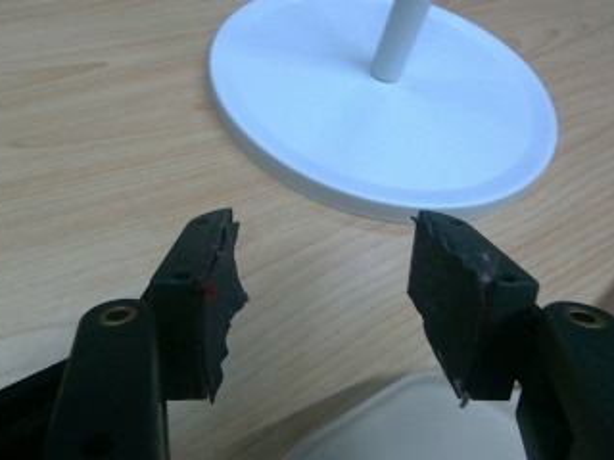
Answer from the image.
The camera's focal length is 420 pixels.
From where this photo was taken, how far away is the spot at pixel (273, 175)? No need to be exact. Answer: 21 cm
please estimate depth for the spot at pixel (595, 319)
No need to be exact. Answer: 7 cm
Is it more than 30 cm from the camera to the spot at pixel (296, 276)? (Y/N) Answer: N
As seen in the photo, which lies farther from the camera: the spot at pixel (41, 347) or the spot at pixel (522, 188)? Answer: The spot at pixel (522, 188)
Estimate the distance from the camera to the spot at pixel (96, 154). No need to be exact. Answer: 20 cm
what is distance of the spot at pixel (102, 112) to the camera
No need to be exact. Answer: 22 cm
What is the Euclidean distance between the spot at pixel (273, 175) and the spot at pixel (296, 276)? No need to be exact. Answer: 6 cm
